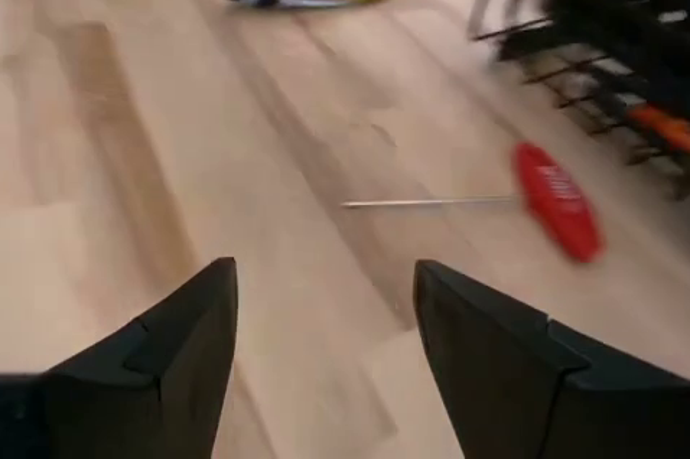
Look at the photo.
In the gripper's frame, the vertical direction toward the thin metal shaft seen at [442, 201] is down.
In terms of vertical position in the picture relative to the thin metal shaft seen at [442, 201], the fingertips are further down.
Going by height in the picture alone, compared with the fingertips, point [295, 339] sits lower.
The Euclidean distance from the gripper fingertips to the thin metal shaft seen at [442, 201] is 15.5 cm.
